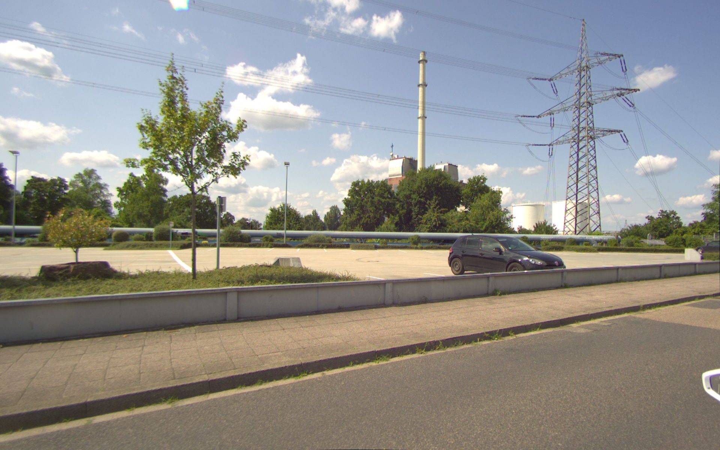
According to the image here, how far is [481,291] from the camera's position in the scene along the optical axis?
25.8 feet

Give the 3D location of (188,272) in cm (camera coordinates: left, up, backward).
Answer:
(263, -66, -557)

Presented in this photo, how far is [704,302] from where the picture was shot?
810cm

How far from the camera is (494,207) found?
54.6 meters

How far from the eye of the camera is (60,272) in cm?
523

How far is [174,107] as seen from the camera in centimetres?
664

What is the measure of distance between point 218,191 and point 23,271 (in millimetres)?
4900

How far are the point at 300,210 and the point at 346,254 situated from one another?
55550 mm

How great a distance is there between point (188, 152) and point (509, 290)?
283 inches

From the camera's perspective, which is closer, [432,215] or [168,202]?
[432,215]

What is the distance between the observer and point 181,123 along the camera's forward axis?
680 cm

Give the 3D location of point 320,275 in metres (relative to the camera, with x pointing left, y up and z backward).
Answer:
(0.79, -0.85, -6.79)

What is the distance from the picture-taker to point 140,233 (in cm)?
3151

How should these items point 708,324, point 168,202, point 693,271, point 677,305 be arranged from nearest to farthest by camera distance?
point 708,324
point 677,305
point 693,271
point 168,202

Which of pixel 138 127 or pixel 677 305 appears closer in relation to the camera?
pixel 138 127

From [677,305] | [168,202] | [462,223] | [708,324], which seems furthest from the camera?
[168,202]

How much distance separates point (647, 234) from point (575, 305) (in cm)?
7499

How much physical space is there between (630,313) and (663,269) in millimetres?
9135

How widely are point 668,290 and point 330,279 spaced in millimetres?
8711

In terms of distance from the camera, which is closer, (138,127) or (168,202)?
(138,127)

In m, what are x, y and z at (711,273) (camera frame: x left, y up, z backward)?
(-12.47, -1.58, -13.18)

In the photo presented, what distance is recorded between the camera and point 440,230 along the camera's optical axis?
51.1m

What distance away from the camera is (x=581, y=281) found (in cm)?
1008
